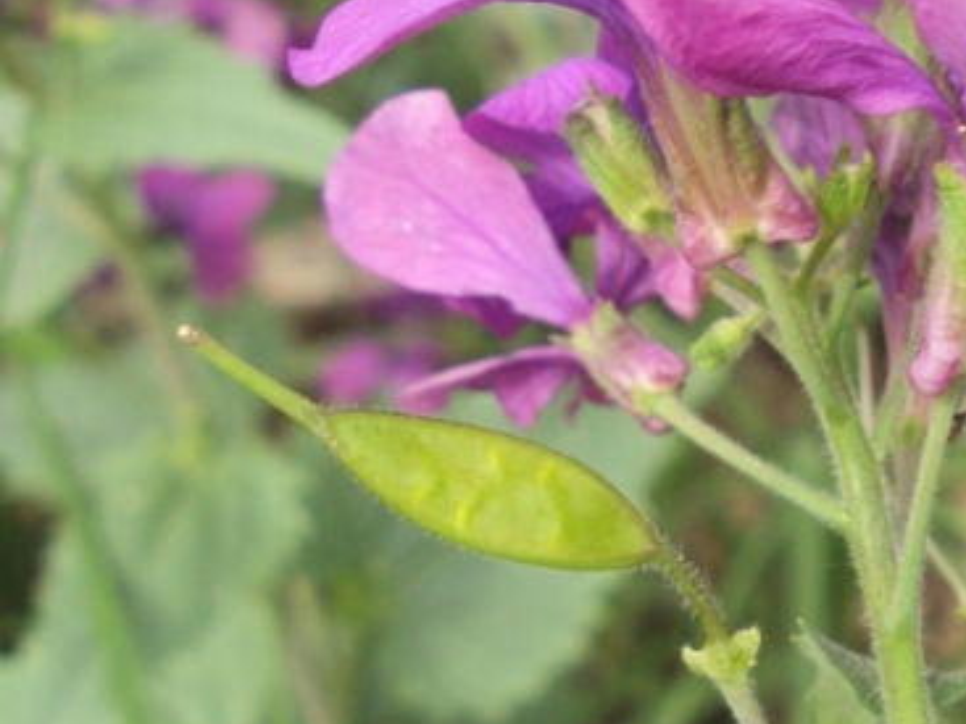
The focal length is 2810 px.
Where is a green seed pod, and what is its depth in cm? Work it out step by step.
Position in the image: (467, 480)
Opposite edges: (182, 338), (656, 554)
Span in pixels = √((656 − 182)² + (554 − 338)²) = 521 px
Real span ≈ 2.0 cm
Depth = focal length × real span ÷ span in pixels = 2810 × 2.0 ÷ 521 = 10.8 cm
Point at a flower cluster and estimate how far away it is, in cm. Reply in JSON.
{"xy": [851, 77], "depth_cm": 11.3}
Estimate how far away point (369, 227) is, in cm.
12.8
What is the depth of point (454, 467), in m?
0.11
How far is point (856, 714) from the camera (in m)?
0.13
